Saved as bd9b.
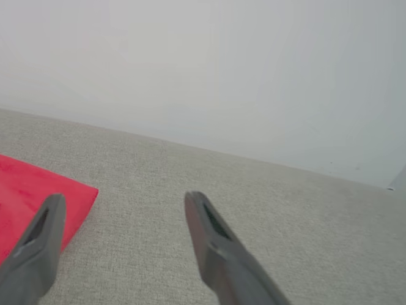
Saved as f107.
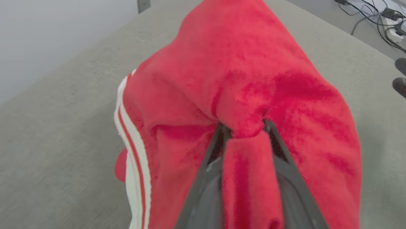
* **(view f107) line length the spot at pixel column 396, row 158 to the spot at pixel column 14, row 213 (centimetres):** 44.7
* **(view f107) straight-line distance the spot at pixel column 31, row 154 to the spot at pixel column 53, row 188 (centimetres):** 4.5
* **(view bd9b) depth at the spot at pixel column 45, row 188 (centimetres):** 23.6
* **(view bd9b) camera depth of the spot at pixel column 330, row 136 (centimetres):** 70.0
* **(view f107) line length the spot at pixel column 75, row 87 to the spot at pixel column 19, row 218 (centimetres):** 14.4
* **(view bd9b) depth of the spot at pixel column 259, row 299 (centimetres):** 6.9
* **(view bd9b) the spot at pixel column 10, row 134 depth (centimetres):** 33.5
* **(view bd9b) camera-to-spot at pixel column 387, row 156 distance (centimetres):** 76.2
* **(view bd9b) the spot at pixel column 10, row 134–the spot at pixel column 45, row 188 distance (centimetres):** 15.5
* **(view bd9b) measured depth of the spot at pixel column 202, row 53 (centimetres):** 54.8
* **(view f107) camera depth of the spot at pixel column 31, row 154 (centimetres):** 26.9
